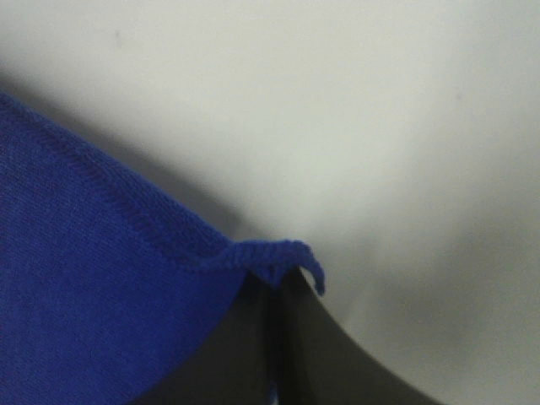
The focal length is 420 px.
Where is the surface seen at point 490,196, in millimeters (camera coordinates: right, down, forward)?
(84, 3, 162)

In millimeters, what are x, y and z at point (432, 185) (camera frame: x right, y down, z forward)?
(63, -1, 165)

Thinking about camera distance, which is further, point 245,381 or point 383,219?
point 383,219

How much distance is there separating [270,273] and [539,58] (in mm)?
138

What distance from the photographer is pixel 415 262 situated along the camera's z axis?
6.60 inches

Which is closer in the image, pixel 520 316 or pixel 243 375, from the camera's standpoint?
pixel 243 375

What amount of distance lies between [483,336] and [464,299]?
1.5 cm

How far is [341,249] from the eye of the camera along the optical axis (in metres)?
0.166

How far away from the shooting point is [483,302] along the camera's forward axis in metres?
0.162

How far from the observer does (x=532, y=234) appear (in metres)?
0.159

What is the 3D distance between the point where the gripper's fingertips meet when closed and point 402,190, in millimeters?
76

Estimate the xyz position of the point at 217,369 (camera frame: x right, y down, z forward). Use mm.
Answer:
(-9, 30, 70)

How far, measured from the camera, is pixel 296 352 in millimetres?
77

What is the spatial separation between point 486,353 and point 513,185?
6.5 cm

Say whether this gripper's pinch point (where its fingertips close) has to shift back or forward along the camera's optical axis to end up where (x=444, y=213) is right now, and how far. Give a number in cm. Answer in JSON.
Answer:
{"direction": "forward", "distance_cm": 4.4}

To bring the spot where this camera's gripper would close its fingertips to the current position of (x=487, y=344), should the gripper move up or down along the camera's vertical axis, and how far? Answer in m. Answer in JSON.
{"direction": "down", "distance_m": 0.028}

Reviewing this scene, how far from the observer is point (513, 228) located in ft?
0.524

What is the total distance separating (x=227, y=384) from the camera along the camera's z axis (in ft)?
0.214

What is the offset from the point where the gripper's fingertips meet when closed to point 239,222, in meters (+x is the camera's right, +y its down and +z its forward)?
(-0.013, -0.017, 0.052)

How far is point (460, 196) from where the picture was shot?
164 mm

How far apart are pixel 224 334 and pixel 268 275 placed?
3.0 cm

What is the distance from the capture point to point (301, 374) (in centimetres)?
6.9

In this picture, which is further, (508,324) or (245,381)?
(508,324)

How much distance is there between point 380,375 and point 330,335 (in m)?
0.015

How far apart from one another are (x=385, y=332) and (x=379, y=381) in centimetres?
10.8
